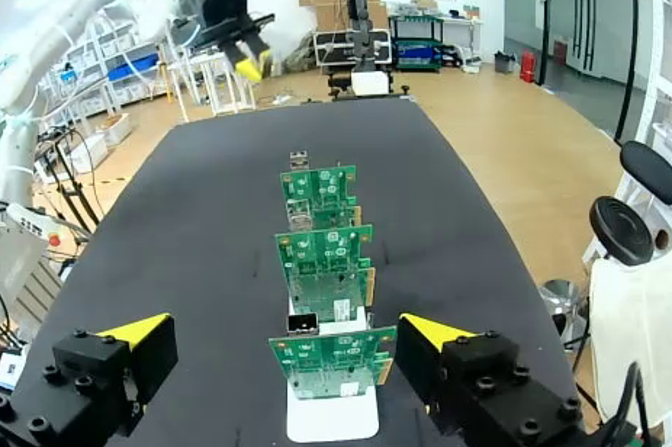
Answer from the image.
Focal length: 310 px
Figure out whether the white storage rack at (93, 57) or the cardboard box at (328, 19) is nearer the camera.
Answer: the cardboard box
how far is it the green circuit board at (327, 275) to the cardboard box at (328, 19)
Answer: roughly 353.5 centimetres
